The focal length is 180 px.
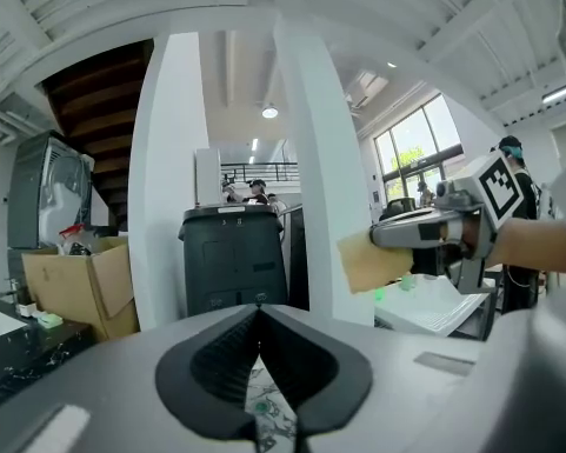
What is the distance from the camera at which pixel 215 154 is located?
194.4 cm

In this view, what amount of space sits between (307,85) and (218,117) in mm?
6103

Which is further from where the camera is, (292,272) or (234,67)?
(234,67)

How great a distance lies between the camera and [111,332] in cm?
47.1

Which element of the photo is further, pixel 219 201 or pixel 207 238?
pixel 219 201

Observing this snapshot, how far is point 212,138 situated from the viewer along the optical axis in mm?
5425

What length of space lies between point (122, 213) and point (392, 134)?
28.913 ft

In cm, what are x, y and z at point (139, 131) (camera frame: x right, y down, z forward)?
(-74.7, -50.9, 68.7)

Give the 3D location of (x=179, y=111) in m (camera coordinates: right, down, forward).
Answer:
(-0.882, -1.017, 1.218)

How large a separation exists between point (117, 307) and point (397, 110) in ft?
26.926

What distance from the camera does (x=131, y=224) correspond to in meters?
0.665

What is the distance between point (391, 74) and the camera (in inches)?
163.84

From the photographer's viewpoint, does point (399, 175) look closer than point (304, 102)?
No

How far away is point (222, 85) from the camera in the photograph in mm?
4297

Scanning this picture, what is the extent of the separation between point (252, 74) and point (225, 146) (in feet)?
8.777

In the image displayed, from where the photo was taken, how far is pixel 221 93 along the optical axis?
15.175 feet

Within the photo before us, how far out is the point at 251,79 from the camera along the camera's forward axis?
4.306 metres

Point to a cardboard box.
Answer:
[77,286]

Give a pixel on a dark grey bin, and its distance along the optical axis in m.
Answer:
(233,258), 0.869 m
